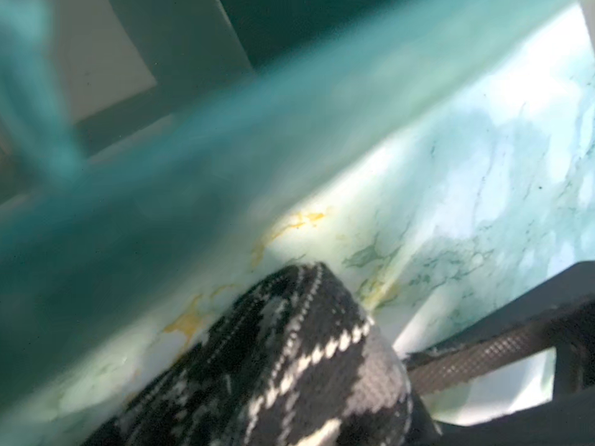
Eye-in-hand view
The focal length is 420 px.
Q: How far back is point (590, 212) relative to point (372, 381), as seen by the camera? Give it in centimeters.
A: 10.2 cm
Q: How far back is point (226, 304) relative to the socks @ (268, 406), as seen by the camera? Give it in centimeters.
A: 2.8 cm
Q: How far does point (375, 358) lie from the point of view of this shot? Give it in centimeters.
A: 9.0 cm
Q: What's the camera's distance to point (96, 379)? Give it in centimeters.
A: 8.7 cm
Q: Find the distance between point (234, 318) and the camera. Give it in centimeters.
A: 9.3 cm
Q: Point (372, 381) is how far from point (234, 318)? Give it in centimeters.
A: 3.2 cm
